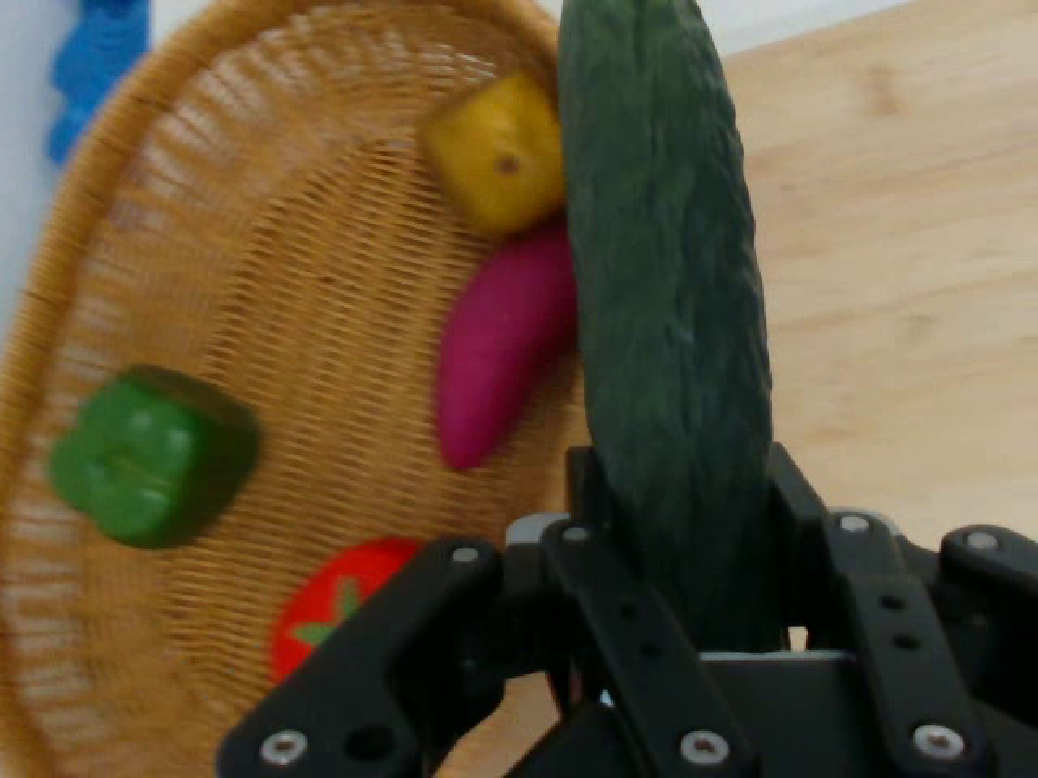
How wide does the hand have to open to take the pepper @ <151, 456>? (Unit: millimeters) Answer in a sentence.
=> The physical width of the pepper @ <151, 456> comes out to 73 millimeters.
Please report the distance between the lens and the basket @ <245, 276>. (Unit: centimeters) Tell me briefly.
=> The basket @ <245, 276> lies at roughly 47.1 centimeters from the camera.
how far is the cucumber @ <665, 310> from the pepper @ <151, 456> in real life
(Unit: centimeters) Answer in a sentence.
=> Between the pepper @ <151, 456> and the cucumber @ <665, 310>, the distance is 28.2 centimeters.
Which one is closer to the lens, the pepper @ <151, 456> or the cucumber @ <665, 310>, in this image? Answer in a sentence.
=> Comparing the pepper @ <151, 456> and the cucumber @ <665, 310>, the smaller distance from the camera belongs to the cucumber.
